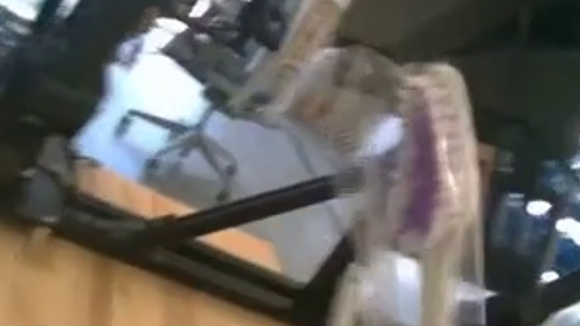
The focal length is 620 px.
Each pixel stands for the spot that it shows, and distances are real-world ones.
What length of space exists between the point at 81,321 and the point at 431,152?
48.4 centimetres

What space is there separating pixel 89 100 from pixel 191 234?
0.17 m

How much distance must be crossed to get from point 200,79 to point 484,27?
2.99 metres

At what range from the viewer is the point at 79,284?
0.57 m

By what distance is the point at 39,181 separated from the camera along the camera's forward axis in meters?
0.60

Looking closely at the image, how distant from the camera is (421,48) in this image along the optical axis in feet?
0.38

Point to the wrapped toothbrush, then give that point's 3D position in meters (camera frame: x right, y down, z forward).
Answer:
(406,211), at (0.020, 0.008, 0.105)

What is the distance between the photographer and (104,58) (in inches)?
20.76

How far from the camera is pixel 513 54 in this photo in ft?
0.48

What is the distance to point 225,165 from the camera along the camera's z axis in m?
3.32

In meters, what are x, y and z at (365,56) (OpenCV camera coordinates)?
(0.013, -0.018, 0.108)

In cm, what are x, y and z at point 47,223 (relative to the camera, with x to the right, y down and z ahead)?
(-22.4, 5.7, 58.6)

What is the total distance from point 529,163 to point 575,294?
2.080ft

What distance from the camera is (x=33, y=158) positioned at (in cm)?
58.2

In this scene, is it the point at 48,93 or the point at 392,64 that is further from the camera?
the point at 48,93

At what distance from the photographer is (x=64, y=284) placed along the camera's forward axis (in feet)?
1.82

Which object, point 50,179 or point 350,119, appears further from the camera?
point 50,179

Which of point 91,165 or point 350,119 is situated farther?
point 91,165
